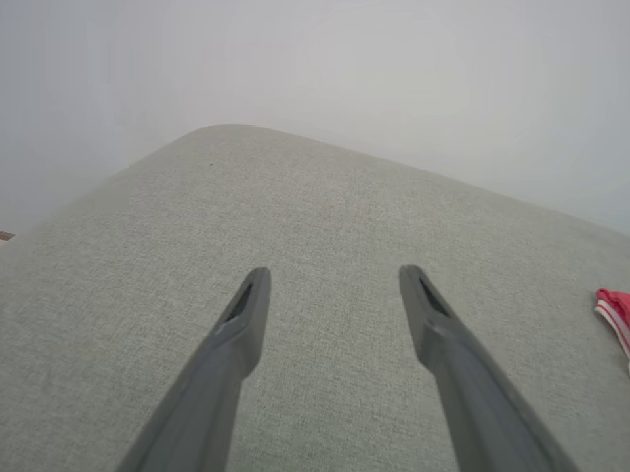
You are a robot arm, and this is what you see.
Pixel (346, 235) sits 295 millimeters from the camera.
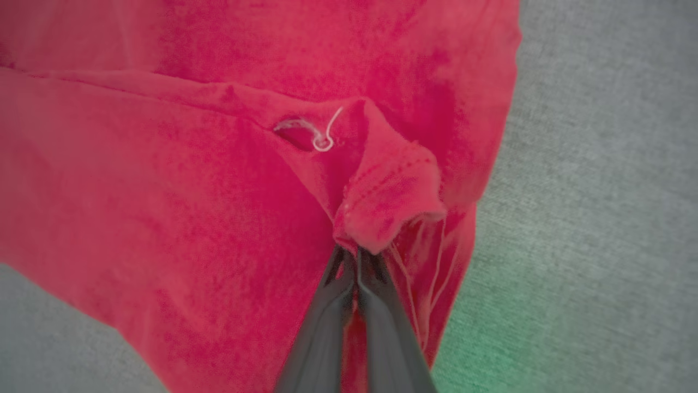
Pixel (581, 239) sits 96 millimeters from the camera.
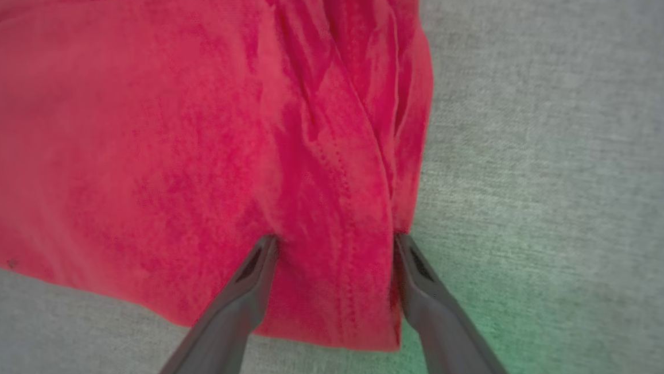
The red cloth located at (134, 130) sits 110 millimeters from the camera.
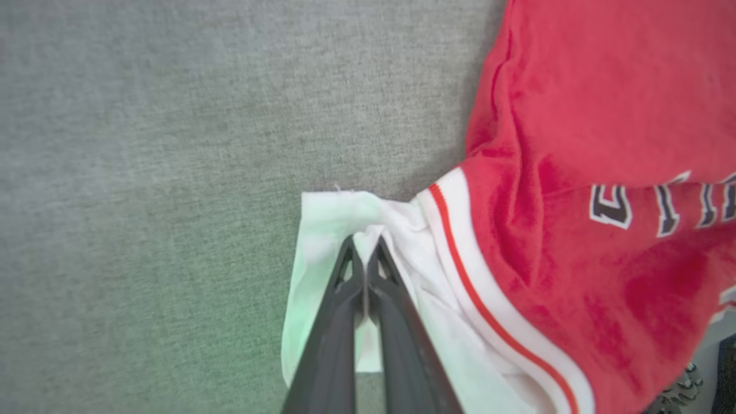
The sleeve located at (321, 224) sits 95 millimeters from the camera.
